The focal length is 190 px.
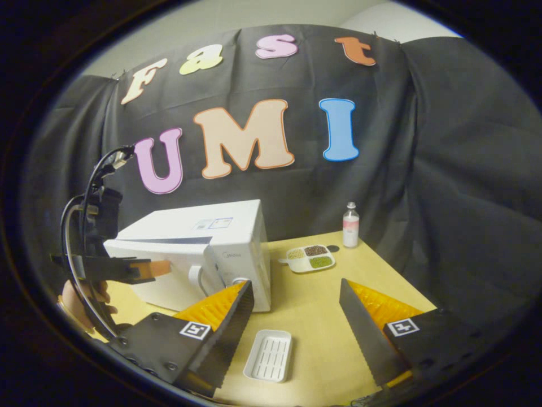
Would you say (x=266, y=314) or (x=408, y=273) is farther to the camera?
(x=408, y=273)

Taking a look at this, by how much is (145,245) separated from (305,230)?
611 mm

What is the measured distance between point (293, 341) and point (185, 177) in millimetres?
717

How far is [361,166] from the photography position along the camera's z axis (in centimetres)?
66.9

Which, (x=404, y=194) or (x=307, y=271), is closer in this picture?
(x=307, y=271)

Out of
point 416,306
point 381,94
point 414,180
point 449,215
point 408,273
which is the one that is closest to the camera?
point 416,306

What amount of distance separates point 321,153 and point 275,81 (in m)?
0.391

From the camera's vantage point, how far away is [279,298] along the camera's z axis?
1.401 ft

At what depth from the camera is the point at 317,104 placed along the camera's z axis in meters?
0.588

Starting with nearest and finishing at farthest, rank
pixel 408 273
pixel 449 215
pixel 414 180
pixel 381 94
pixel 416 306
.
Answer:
pixel 416 306 → pixel 449 215 → pixel 381 94 → pixel 414 180 → pixel 408 273

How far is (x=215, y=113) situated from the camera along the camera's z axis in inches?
23.40

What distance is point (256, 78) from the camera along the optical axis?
0.557 meters

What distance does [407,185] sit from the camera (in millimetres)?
703

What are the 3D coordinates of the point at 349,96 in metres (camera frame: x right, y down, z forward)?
(0.300, -0.507, 0.574)

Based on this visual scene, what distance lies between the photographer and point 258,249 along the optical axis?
371 millimetres

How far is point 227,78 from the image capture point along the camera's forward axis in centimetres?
55.4

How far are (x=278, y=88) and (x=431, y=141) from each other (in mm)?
720

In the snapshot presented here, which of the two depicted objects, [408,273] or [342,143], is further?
[408,273]

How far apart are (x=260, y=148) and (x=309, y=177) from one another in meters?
0.226

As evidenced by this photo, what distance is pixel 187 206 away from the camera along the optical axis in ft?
2.348

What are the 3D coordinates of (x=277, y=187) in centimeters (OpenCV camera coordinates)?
(2.4, -6.8, 69.4)

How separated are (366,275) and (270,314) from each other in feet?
1.009

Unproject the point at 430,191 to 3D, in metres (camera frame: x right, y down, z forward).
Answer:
(0.722, -0.069, 0.589)
